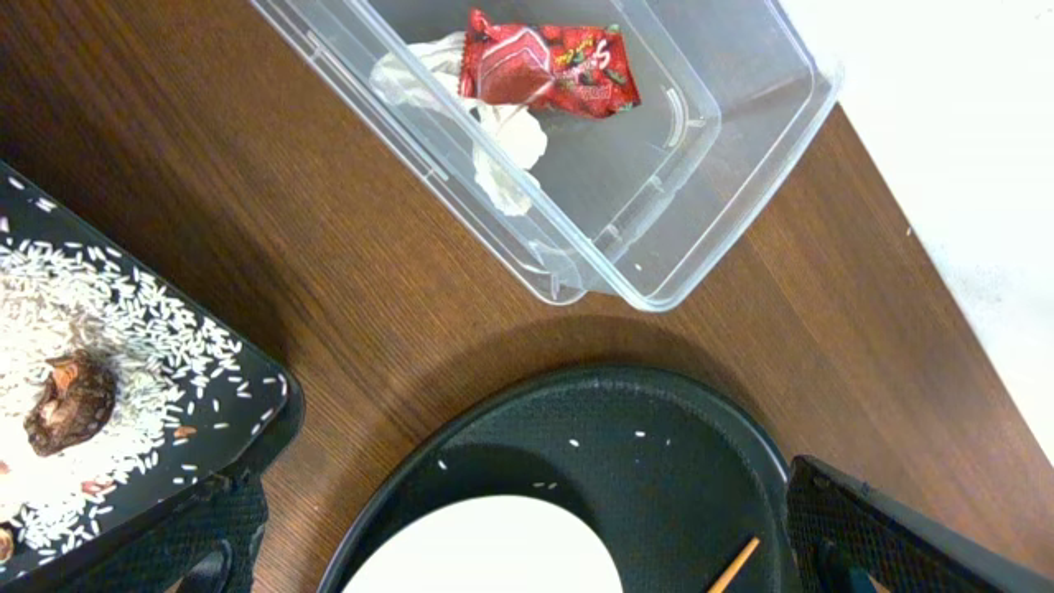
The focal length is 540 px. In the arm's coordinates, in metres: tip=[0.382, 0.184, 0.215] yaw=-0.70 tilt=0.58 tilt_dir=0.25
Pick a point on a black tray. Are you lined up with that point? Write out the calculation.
Black tray: pixel (38, 219)
Going straight down, the gripper lands at: (387, 358)
Offset right in the image ~ -0.157 m
Offset up in the image ~ 0.067 m
Image right, in the arm's axes = (cos(yaw), sin(yaw)) = (cos(-0.70), sin(-0.70)) = (0.765, -0.644)
Image up, in the arm's axes = (-sin(yaw), cos(yaw)) = (0.644, 0.765)
Move = offset right * image right + offset up * image up = -0.157 * (0.765, -0.644) + 0.067 * (0.644, 0.765) = (-0.077, 0.152) m
Goal = tip + move = (0.382, 0.184) + (-0.077, 0.152) = (0.305, 0.336) m
Length of the move = sqrt((-0.077)**2 + 0.152**2) = 0.170 m
Lined up (within 0.02 m)? 0.170 >= 0.02, so no
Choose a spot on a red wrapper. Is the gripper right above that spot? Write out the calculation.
Red wrapper: pixel (547, 66)
Going straight down, the gripper lands at: (387, 358)
Offset right in the image ~ 0.082 m
Offset up in the image ~ 0.166 m
Image right, in the arm's axes = (cos(yaw), sin(yaw)) = (cos(-0.70), sin(-0.70)) = (0.765, -0.644)
Image up, in the arm's axes = (-sin(yaw), cos(yaw)) = (0.644, 0.765)
Move = offset right * image right + offset up * image up = 0.082 * (0.765, -0.644) + 0.166 * (0.644, 0.765) = (0.170, 0.074) m
Goal = tip + move = (0.382, 0.184) + (0.170, 0.074) = (0.552, 0.258) m
Length of the move = sqrt(0.170**2 + 0.074**2) = 0.185 m
Lined up (within 0.02 m)? 0.185 >= 0.02, so no
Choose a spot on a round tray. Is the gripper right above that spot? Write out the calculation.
Round tray: pixel (616, 442)
Going straight down, the gripper lands at: (387, 358)
Offset right in the image ~ 0.149 m
Offset up in the image ~ -0.060 m
Image right, in the arm's axes = (cos(yaw), sin(yaw)) = (cos(-0.70), sin(-0.70)) = (0.765, -0.644)
Image up, in the arm's axes = (-sin(yaw), cos(yaw)) = (0.644, 0.765)
Move = offset right * image right + offset up * image up = 0.149 * (0.765, -0.644) + (-0.060) * (0.644, 0.765) = (0.075, -0.142) m
Goal = tip + move = (0.382, 0.184) + (0.075, -0.142) = (0.457, 0.042) m
Length of the move = sqrt(0.075**2 + (-0.142)**2) = 0.161 m
Lined up (within 0.02 m)? 0.161 >= 0.02, so no
